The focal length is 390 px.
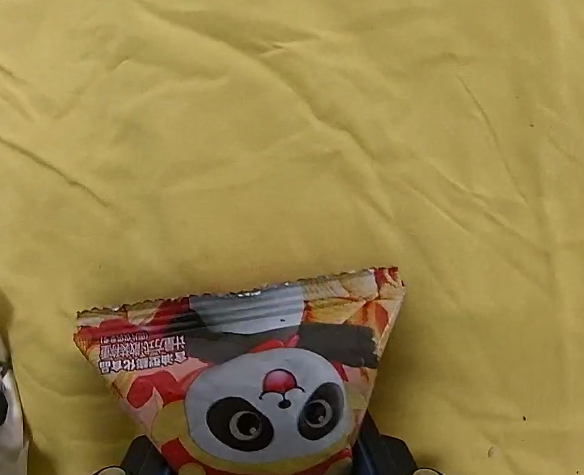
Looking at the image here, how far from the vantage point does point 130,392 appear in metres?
0.070

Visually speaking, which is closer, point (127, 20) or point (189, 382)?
point (189, 382)

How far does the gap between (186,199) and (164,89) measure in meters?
0.038

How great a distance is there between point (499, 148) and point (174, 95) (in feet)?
0.333

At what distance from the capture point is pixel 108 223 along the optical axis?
117 millimetres

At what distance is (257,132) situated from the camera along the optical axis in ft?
0.367

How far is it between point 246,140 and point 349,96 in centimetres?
3.3

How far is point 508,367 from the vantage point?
106 mm

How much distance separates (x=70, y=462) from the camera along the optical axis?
121 mm

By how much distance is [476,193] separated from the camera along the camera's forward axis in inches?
4.17

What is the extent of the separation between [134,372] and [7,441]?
0.104 meters

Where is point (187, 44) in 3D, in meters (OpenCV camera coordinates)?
(-0.032, -0.065, 0.113)

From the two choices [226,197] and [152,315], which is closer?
[152,315]

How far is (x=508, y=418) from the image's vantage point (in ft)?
0.348

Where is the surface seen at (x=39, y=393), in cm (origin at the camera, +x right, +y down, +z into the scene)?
(-10.2, 5.9, 12.1)

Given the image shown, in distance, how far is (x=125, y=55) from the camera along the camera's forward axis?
0.379 feet

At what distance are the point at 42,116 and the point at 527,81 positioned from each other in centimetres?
16.9

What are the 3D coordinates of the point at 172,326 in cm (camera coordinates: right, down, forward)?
(-2.5, 1.8, 7.5)

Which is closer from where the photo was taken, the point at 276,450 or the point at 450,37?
the point at 276,450

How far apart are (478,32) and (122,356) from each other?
13.8 cm

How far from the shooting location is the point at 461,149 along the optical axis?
0.348 feet
